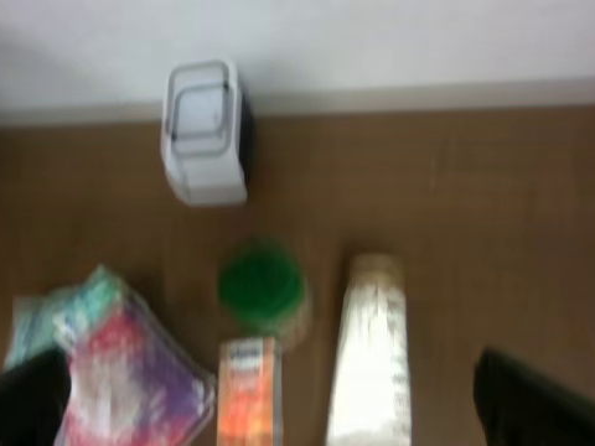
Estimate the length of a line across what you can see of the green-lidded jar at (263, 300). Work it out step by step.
True size ~ 6.5 cm
Edges: (241, 323), (298, 267)
Size in the image = sqrt((298 - 241)**2 + (323 - 267)**2) = 80 px
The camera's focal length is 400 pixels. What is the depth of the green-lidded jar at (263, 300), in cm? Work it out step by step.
Depth = focal length * true size / size in the image = 400 * 6.5 / 80 = 32.5 cm
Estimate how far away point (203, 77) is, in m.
0.448
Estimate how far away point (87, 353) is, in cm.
35.8
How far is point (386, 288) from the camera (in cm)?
32.5
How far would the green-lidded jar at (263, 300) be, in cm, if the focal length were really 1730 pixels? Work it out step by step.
Depth = focal length * true size / size in the image = 1730 * 6.5 / 80 = 140.6 cm
